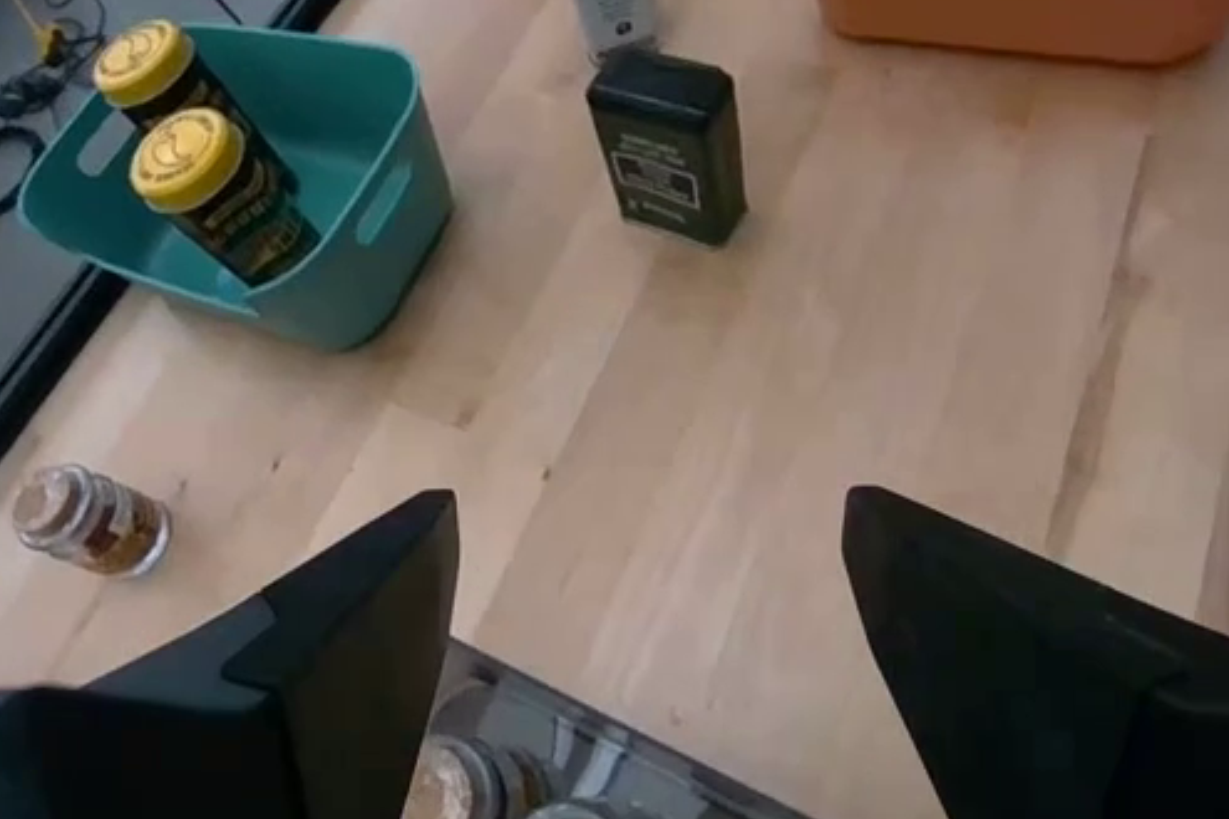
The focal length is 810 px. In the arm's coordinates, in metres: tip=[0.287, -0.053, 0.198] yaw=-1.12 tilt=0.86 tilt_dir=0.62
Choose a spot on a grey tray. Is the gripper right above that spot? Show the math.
Grey tray: at (537, 728)
Where the gripper would land: (710, 713)
Gap right in the image ≈ -0.065 m
Gap up in the image ≈ -0.003 m
Image right, in the arm's axes = (cos(yaw), sin(yaw)) = (cos(-1.12), sin(-1.12)) = (0.436, -0.900)
Image up, in the arm's axes = (-sin(yaw), cos(yaw)) = (0.900, 0.436)
Move = gap right × image right + gap up × image up = -0.065 × (0.436, -0.900) + (-0.003) × (0.900, 0.436) = (-0.031, 0.057) m
Goal = tip + move = (0.287, -0.053) + (-0.031, 0.057) = (0.256, 0.004) m
Length of the move = √((-0.031)² + 0.057²) = 0.065 m
Lined up (within 0.02 m)? 0.065 ≥ 0.02, so no
